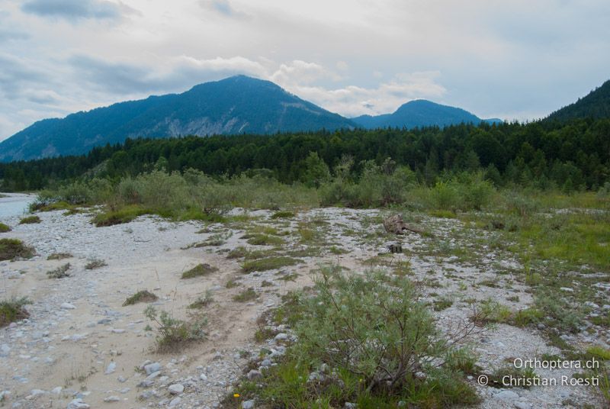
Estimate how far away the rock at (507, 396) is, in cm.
400.4
